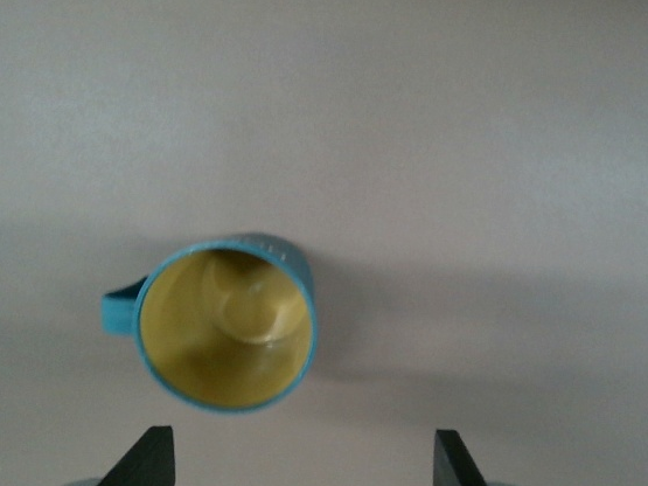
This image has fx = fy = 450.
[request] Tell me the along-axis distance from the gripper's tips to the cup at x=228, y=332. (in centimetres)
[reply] About 13.8 cm.
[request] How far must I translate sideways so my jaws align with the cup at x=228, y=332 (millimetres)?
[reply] Left by 61 mm.
